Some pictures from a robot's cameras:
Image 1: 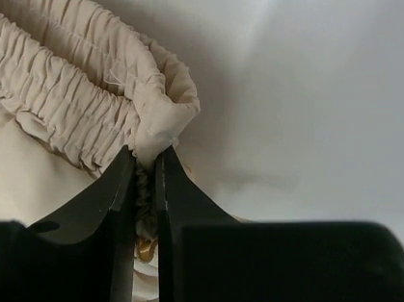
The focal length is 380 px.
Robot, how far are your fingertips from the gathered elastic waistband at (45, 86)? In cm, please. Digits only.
4.9
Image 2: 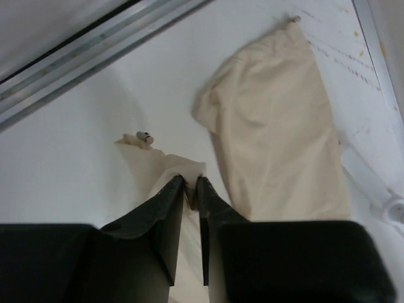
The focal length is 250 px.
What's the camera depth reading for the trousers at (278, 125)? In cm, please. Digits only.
38.9
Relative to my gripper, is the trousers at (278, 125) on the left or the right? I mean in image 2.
right
